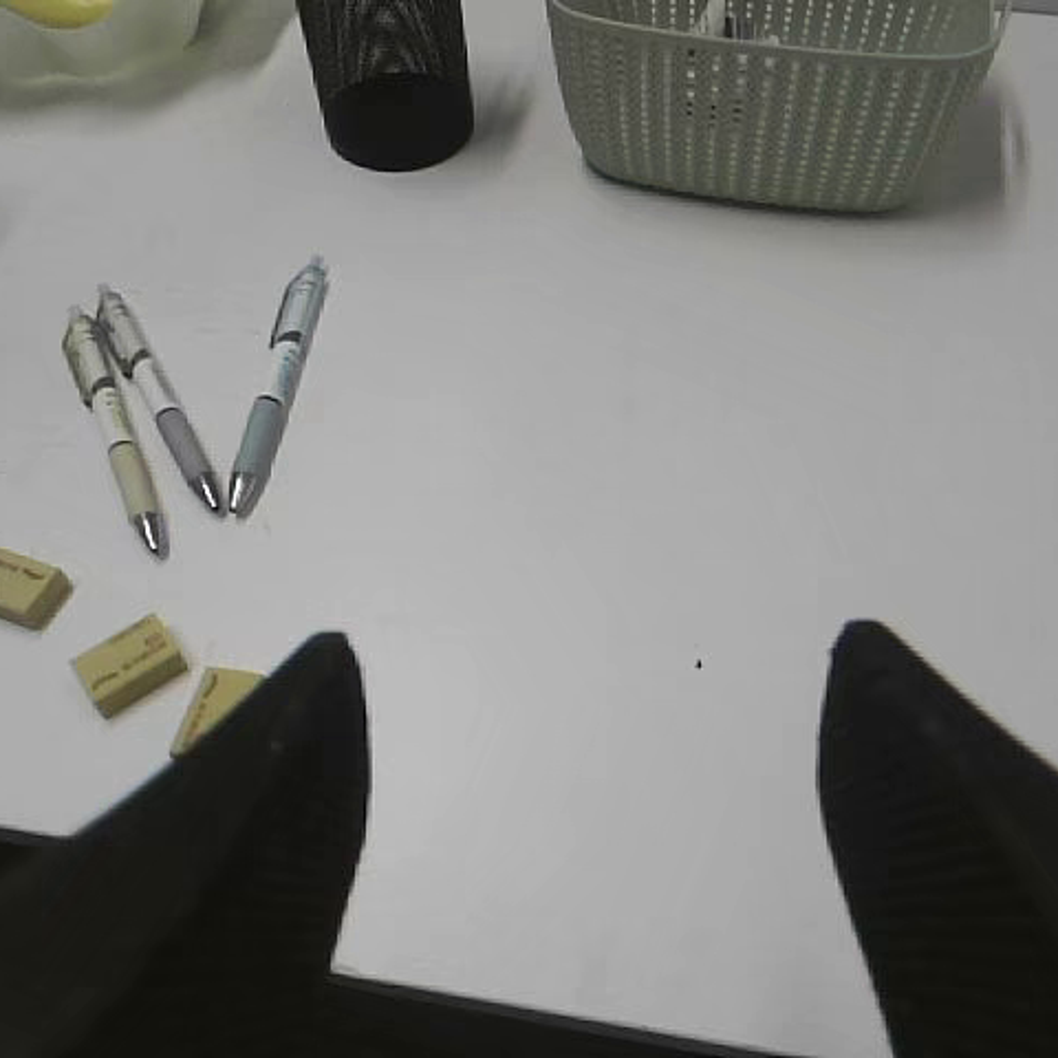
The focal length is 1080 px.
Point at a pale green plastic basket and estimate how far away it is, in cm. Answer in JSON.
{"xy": [823, 120], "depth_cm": 45.4}
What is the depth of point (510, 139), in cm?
53.9
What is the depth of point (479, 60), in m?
0.579
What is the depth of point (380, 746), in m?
0.349
